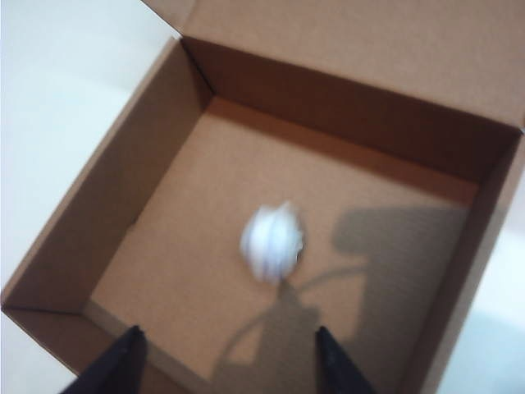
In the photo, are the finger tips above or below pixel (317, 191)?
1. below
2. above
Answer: 1. below
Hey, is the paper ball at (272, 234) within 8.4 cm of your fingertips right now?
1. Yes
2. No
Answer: 2. No
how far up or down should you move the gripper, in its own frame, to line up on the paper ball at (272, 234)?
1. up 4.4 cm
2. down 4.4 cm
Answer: 2. down 4.4 cm
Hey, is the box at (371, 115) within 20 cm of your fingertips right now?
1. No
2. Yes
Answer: 2. Yes
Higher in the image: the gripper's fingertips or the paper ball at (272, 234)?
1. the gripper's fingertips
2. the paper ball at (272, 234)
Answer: 2. the paper ball at (272, 234)
